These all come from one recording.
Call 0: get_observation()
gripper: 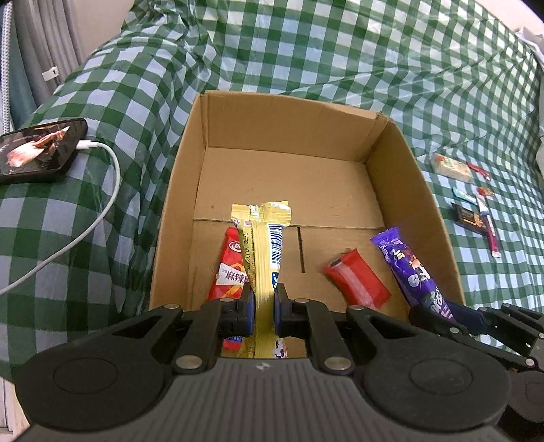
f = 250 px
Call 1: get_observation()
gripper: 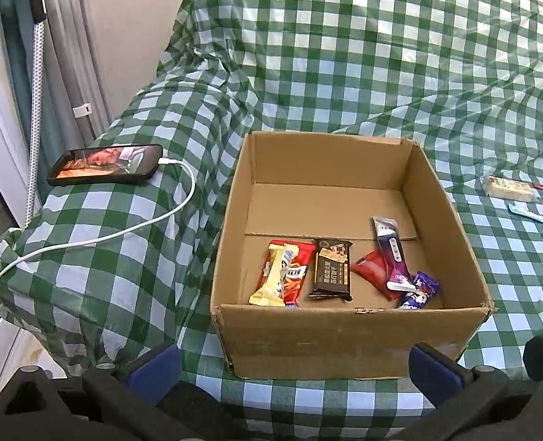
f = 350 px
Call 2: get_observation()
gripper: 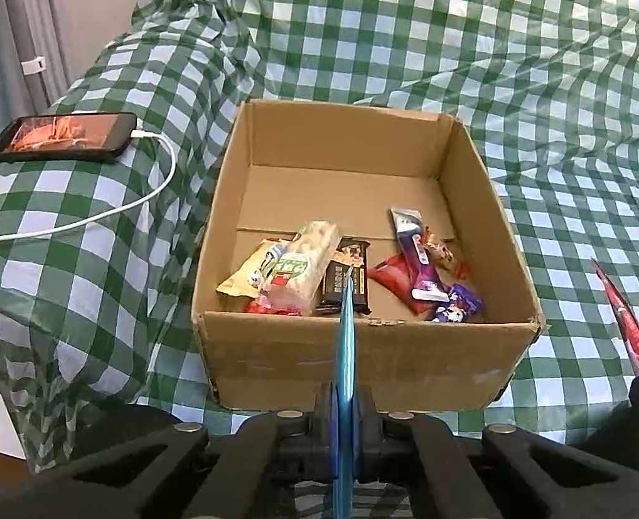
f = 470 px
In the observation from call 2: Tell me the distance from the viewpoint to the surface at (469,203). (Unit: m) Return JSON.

{"result_m": 0.523}

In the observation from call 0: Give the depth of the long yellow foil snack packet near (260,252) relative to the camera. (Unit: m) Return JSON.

{"result_m": 0.146}

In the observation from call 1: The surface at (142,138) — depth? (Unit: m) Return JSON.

{"result_m": 0.497}

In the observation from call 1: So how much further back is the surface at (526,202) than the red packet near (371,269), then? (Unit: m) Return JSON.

{"result_m": 0.159}

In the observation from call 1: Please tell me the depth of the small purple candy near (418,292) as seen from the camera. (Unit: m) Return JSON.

{"result_m": 0.403}

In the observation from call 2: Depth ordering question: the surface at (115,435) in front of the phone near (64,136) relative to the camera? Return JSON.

{"result": true}

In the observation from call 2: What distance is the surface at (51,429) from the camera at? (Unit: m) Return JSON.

{"result_m": 0.381}

